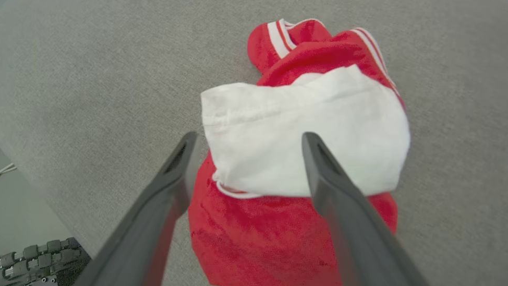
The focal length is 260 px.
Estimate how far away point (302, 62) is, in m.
0.18
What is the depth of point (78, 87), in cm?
30.7
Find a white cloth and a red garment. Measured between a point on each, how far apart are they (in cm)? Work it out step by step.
White cloth: at (337, 104), depth ≈ 14.0 cm
Red garment: at (262, 247), depth ≈ 14.5 cm
Gap in the image plane ≈ 9.1 cm
Depth gap = 14.5 - 14.0 = 0.5 cm
Distance = √(gap in the image plane² + depth gap²) = √(9.1² + 0.5²) = 9.1 cm
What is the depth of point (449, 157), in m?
0.21
